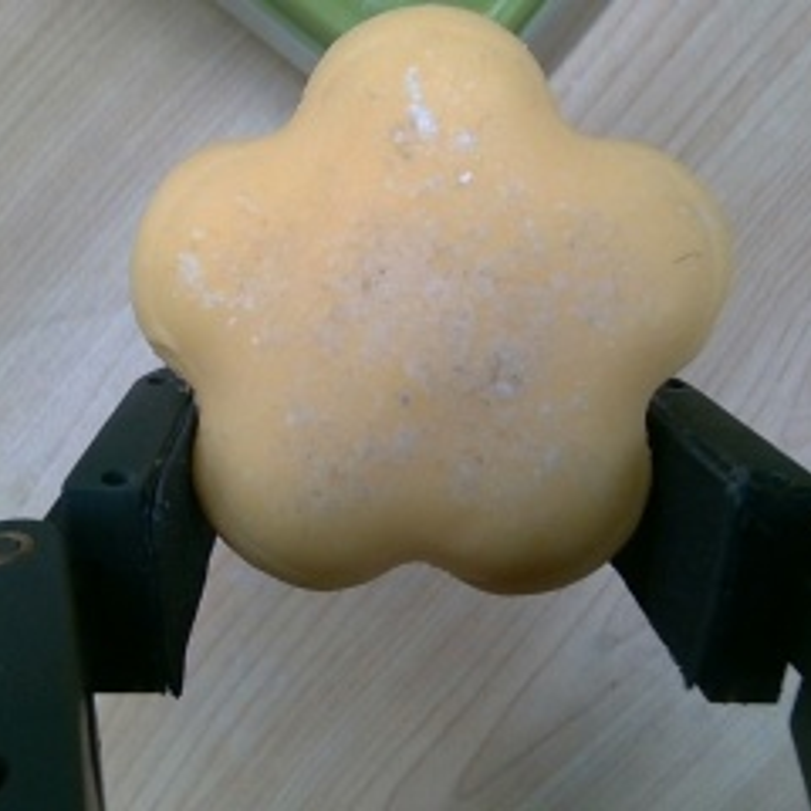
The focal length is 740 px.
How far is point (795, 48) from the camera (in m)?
0.15
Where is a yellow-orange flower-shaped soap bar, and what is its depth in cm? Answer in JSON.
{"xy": [434, 268], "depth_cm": 7.4}
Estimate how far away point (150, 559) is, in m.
0.07
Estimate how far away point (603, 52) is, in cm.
15.5
